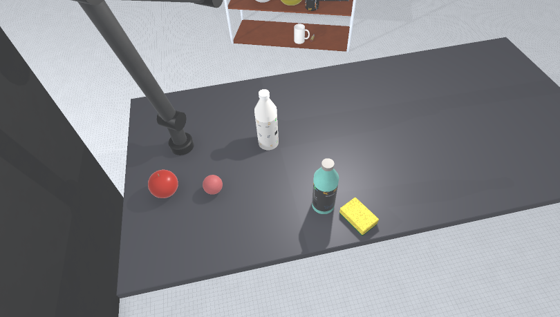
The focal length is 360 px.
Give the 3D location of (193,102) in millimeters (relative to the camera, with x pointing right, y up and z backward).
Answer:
(-311, 203, -1287)

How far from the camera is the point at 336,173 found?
2.904 ft

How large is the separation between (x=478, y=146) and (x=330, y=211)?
0.535 metres

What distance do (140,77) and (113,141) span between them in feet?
4.444

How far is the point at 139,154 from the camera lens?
114.4cm

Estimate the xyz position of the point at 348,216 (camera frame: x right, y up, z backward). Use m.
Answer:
(0.184, -0.155, -0.946)

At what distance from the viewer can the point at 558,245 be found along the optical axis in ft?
5.162

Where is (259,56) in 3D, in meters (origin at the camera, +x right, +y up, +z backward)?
(-0.143, 0.716, -2.508)

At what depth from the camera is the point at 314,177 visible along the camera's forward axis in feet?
2.938

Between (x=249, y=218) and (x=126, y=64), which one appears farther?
(x=249, y=218)

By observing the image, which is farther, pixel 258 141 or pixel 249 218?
pixel 258 141

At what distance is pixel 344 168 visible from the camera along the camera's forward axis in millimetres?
1080

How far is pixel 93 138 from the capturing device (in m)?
2.079

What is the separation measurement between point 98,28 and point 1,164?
49.5 centimetres

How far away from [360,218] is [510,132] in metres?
0.618

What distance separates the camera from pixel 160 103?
95.9 cm

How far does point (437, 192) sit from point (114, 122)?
1876 millimetres

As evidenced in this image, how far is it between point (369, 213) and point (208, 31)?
2252 mm

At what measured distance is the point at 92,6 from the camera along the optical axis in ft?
2.236

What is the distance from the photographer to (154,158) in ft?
3.712
